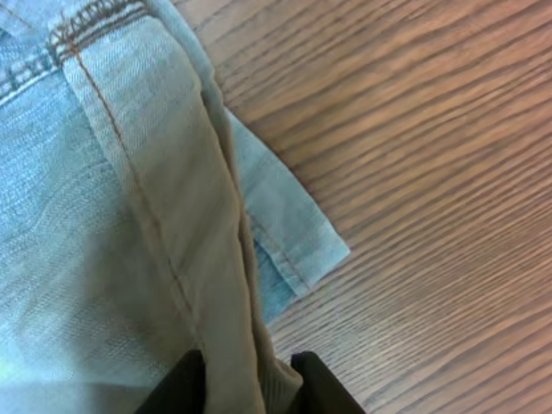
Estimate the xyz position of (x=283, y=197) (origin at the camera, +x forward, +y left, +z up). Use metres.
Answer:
(0.202, -0.003, 0.005)

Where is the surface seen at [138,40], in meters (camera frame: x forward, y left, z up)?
(0.173, 0.056, 0.068)

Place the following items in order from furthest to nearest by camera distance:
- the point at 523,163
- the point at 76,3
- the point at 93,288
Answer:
the point at 523,163, the point at 93,288, the point at 76,3

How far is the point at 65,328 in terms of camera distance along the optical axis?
0.617 ft

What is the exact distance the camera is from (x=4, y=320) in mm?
183

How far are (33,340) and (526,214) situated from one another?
24.6cm

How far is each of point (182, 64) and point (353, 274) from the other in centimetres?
12.8

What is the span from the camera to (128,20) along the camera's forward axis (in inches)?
6.78

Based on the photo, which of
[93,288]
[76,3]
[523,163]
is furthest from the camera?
[523,163]

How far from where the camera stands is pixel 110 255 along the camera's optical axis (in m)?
0.187

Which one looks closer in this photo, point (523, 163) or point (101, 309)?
point (101, 309)

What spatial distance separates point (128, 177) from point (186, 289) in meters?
0.056

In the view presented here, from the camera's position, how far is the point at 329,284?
0.218 m

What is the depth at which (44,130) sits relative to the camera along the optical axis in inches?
6.83

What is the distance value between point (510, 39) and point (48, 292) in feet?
0.779

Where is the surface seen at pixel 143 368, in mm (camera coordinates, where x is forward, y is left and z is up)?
(198, 63, -76)

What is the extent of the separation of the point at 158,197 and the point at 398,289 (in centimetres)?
12.9

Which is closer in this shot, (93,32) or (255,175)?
(93,32)

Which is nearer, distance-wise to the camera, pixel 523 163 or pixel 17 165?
pixel 17 165

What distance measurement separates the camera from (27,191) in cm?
17.7

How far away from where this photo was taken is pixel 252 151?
0.640 ft

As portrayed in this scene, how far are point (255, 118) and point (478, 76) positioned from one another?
10.5 cm

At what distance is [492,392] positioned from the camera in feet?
0.815
